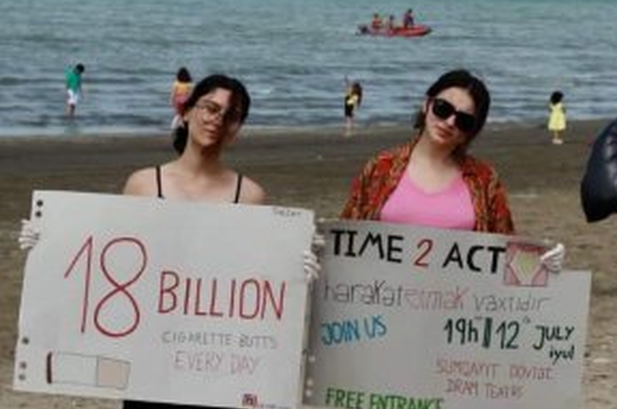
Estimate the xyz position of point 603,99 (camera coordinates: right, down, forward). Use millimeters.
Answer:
(6585, -2348, 50286)

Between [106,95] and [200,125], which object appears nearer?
[200,125]

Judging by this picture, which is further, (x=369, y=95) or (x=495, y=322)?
(x=369, y=95)

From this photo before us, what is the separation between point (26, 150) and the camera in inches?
1200

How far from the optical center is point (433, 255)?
7.16m

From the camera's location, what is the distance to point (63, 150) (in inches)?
1205

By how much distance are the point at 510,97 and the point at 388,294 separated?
42.2m

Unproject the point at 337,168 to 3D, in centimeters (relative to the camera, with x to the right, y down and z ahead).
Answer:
(36, -45, 2774)

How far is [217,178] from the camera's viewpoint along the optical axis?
711 centimetres

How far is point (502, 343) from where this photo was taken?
7248 millimetres

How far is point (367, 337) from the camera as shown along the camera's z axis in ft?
23.7

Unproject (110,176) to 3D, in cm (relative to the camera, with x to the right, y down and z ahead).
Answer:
(-232, -33, 2649)

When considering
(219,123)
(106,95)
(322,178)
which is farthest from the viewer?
(106,95)

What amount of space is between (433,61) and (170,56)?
8.72 metres

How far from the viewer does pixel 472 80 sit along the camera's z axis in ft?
23.1

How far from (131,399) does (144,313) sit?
0.27 meters

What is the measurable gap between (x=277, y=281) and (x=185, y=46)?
6686 centimetres

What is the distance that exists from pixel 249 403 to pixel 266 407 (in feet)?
0.18

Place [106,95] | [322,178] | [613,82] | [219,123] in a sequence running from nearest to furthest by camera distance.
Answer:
[219,123], [322,178], [106,95], [613,82]

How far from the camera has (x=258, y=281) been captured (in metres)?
7.09

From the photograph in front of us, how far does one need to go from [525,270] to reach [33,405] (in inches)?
187

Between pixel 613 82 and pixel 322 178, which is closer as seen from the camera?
pixel 322 178

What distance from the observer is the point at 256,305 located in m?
7.09
